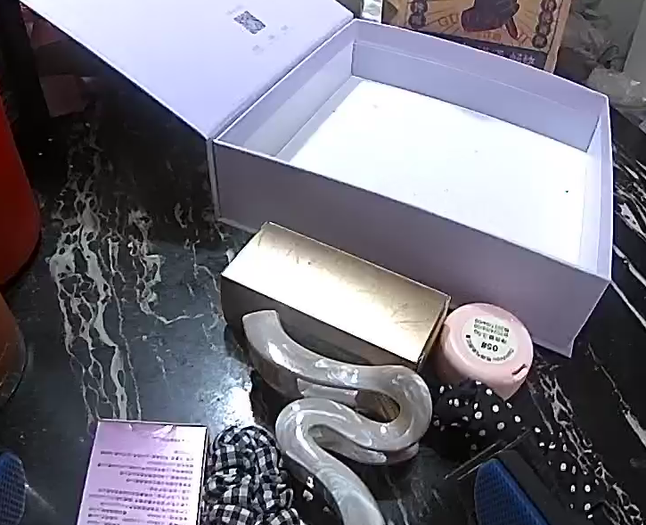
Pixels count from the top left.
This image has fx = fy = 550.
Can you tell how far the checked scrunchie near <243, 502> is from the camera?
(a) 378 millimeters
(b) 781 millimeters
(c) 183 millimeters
(c)
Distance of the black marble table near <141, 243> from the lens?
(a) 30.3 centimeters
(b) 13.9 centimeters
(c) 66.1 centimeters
(a)
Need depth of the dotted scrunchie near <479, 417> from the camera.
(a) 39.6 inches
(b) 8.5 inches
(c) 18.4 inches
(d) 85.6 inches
(b)
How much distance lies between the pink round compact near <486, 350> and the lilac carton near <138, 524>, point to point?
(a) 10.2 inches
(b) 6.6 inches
(b)
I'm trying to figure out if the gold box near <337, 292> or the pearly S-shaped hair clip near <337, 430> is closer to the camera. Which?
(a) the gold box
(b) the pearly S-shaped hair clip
(b)
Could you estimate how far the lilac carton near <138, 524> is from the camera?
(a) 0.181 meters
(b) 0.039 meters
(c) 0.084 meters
(a)
